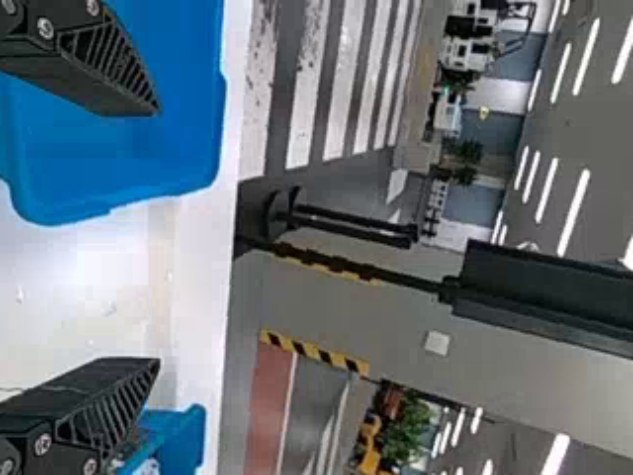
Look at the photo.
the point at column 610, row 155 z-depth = 195.0 inches
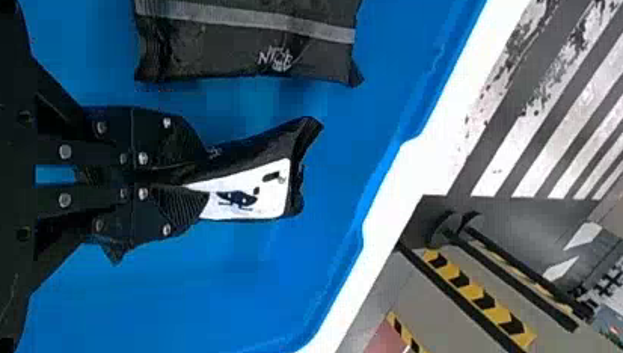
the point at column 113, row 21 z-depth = 6.7 inches
